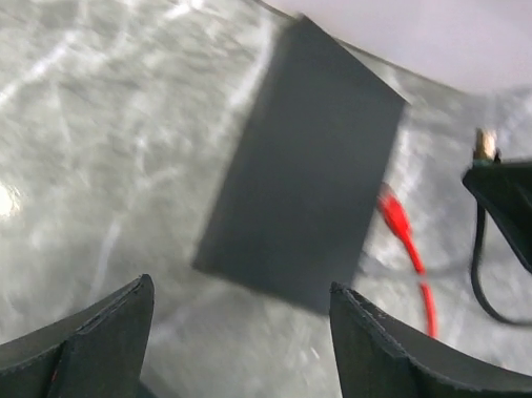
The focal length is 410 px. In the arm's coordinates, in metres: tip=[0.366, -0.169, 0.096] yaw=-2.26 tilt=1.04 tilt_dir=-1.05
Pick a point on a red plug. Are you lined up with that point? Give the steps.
Red plug: pixel (392, 212)
Where the gripper would land if lowered straight down: (165, 282)
Error right in the picture: about 0.165 m
Error up in the picture: about 0.050 m
Picture right, in the arm's axes = (cos(yaw), sin(yaw)) = (cos(-2.26), sin(-2.26)) = (-0.636, -0.772)
Picture up, in the arm's axes = (-sin(yaw), cos(yaw)) = (0.772, -0.636)
Move = error right * picture right + error up * picture up = 0.165 * (-0.636, -0.772) + 0.050 * (0.772, -0.636) = (-0.066, -0.159) m
Target = tip + move = (0.366, -0.169) + (-0.066, -0.159) = (0.300, -0.328) m
Length of the move = sqrt((-0.066)^2 + (-0.159)^2) = 0.172 m
Lined up (within 0.02 m)? 0.172 >= 0.02, so no
